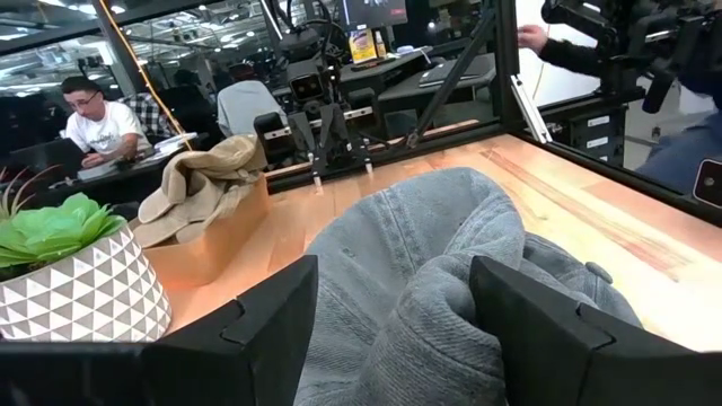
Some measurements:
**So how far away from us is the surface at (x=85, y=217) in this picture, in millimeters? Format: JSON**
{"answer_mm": 354}

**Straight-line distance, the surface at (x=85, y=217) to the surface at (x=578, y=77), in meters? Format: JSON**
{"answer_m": 0.932}

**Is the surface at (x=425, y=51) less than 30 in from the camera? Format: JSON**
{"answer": false}

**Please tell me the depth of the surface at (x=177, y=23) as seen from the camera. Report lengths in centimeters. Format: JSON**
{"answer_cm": 317.7}

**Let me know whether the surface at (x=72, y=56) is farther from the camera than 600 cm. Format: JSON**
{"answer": false}

